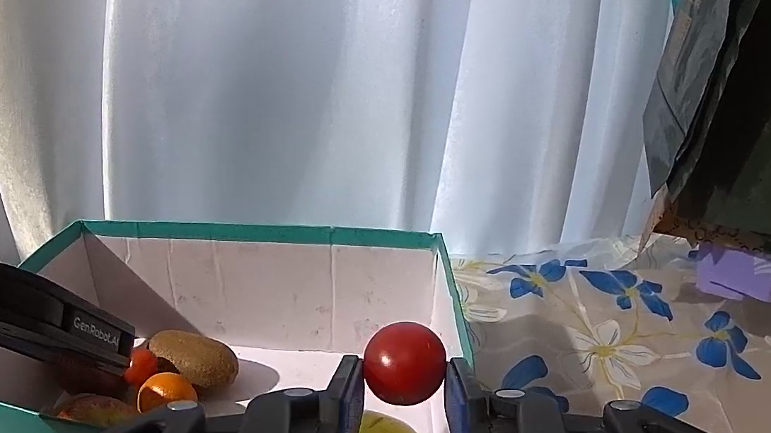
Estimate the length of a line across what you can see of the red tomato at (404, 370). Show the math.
Actual size ≈ 2.1 cm
Edge pixels: (404, 322), (404, 405)
Apparent size = 405 - 322 = 83 px
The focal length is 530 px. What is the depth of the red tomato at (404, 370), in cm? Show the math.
Distance from the camera = focal length * actual size / apparent size = 530 * 2.1 / 83 = 13.4 cm
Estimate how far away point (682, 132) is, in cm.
33.9
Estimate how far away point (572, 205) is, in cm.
57.1
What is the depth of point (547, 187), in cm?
55.2
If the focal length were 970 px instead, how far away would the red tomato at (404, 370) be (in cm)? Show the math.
Distance from the camera = focal length * actual size / apparent size = 970 * 2.1 / 83 = 24.5 cm
